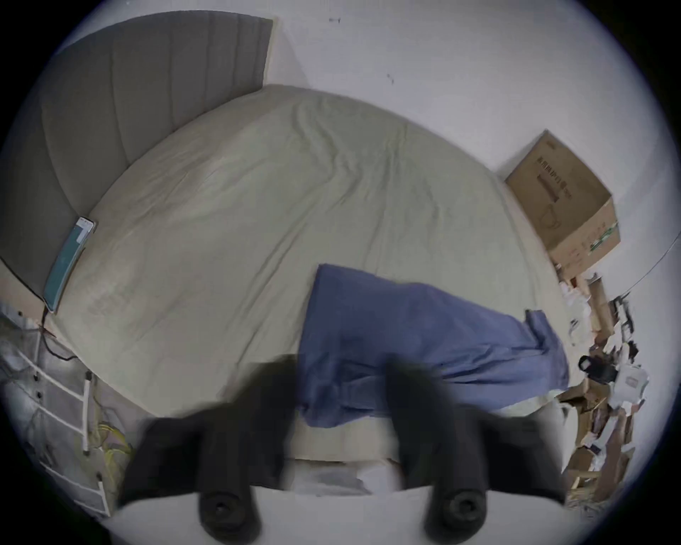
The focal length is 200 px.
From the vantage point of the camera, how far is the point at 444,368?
20.8 centimetres

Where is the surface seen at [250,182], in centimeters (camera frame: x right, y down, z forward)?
(-13.9, -13.9, 27.0)

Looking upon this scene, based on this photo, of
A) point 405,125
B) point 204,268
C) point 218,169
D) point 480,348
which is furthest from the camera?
point 405,125

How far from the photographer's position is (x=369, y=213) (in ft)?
1.001

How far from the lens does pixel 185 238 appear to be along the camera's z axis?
0.199 m

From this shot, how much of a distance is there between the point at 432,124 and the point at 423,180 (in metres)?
0.707

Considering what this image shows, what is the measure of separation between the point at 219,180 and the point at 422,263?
13.31 inches

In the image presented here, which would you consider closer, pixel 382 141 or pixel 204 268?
pixel 204 268

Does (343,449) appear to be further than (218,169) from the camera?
No

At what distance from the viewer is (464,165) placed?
2.138ft

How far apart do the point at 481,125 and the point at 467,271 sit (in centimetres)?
101.7

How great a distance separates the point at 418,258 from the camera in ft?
0.954

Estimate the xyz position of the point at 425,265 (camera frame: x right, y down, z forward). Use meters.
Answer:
(0.128, -0.011, 0.288)

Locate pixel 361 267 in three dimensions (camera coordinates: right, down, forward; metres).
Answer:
(0.026, -0.008, 0.251)

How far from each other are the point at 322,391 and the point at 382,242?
0.206m

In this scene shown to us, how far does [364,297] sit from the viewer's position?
0.226 m

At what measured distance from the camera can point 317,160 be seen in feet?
1.125

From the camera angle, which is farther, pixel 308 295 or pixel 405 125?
pixel 405 125

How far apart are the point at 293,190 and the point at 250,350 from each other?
0.229 meters

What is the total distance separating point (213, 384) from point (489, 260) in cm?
50.6

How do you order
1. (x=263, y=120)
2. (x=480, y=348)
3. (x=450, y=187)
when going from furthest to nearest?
(x=450, y=187) → (x=263, y=120) → (x=480, y=348)

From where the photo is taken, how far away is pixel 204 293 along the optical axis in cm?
17.7

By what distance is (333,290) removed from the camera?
22.2cm
